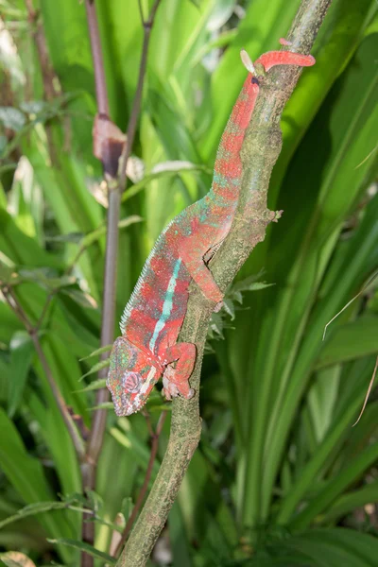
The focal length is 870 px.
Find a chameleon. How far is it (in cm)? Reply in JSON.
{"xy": [183, 266], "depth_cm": 69.4}
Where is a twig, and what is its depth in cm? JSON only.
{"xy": [145, 483], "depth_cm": 66.6}
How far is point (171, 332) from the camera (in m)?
0.716
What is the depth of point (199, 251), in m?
0.681
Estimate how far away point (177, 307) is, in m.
0.710
